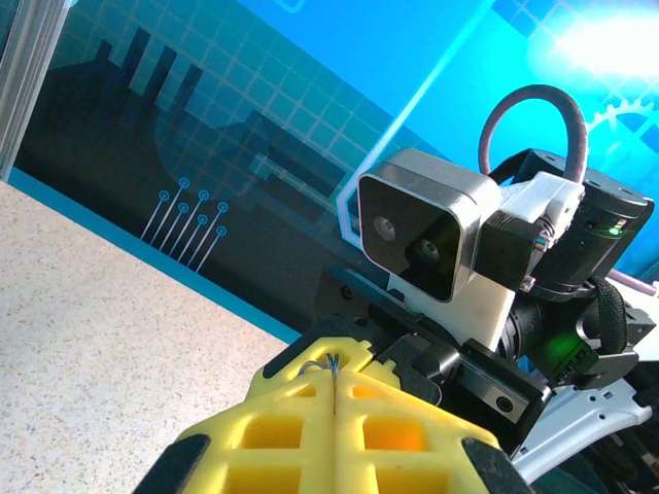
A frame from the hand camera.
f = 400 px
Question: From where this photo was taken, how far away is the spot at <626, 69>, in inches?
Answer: 22.3 in.

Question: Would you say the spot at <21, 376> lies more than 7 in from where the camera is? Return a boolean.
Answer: True

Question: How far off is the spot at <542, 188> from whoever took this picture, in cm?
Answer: 13.4 cm.

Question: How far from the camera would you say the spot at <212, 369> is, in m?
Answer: 0.555 m.

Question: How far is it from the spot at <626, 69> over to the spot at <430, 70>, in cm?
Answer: 27.8 cm.

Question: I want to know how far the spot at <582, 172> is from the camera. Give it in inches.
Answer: 5.9 in.

